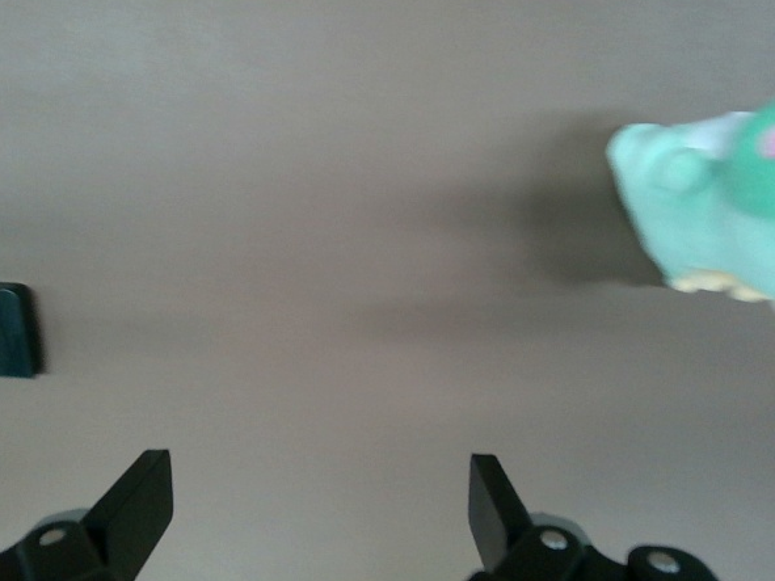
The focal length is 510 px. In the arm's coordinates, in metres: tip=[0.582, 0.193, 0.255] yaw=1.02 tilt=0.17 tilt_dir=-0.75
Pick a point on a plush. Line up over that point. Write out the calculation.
Plush: at (694, 181)
Going straight down, the gripper lands at: (352, 265)
Offset right in the picture ≈ 0.202 m
Offset up in the picture ≈ 0.075 m
Picture right, in the arm's axes = (cos(yaw), sin(yaw)) = (cos(1.02), sin(1.02)) = (0.523, 0.852)
Picture up, in the arm's axes = (-sin(yaw), cos(yaw)) = (-0.852, 0.523)
Move = offset right * picture right + offset up * picture up = 0.202 * (0.523, 0.852) + 0.075 * (-0.852, 0.523) = (0.042, 0.211) m
Goal = tip + move = (0.582, 0.193) + (0.042, 0.211) = (0.624, 0.404) m
Distance to move = sqrt(0.042^2 + 0.211^2) = 0.215 m
Lined up before the move (within 0.02 m)? 0.215 >= 0.02, so no
